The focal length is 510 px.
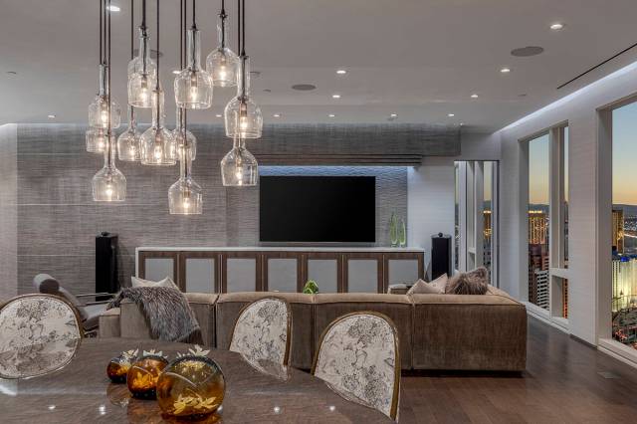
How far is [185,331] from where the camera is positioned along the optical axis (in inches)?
138

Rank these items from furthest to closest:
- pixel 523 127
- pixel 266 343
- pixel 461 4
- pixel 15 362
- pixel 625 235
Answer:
1. pixel 523 127
2. pixel 625 235
3. pixel 461 4
4. pixel 266 343
5. pixel 15 362

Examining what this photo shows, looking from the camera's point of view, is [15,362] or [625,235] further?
[625,235]

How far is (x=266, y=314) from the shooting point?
8.61ft

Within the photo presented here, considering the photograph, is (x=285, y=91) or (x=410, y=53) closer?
(x=410, y=53)

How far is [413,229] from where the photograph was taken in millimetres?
7879

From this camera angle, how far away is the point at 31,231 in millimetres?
7609

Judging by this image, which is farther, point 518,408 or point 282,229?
point 282,229

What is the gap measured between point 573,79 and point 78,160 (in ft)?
21.9

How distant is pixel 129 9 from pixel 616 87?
4345mm

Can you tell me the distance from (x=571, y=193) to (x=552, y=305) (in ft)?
5.01

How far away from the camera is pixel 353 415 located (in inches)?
61.1

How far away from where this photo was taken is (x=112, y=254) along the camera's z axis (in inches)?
289

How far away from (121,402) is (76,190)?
267 inches

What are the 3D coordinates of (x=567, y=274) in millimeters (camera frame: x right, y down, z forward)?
(2919, 728, 6027)

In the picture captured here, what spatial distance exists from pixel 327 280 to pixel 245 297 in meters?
3.39

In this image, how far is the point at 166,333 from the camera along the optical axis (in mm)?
3436

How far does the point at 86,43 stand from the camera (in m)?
3.90

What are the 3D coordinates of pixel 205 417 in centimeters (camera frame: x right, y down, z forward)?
(-33, 61, 152)

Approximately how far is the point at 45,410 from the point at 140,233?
6.40 metres

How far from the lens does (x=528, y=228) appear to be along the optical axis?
7293 mm

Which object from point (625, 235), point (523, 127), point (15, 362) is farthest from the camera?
point (523, 127)

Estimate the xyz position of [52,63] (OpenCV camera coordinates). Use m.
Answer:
(-2.28, -1.27, 4.41)
